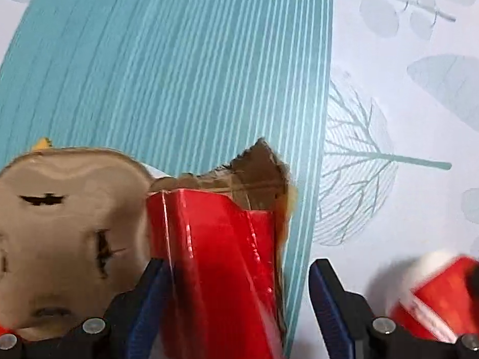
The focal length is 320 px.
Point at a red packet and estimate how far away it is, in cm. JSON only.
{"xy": [219, 326], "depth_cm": 10.3}
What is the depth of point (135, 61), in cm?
17.6
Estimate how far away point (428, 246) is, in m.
0.162
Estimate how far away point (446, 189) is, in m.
0.167
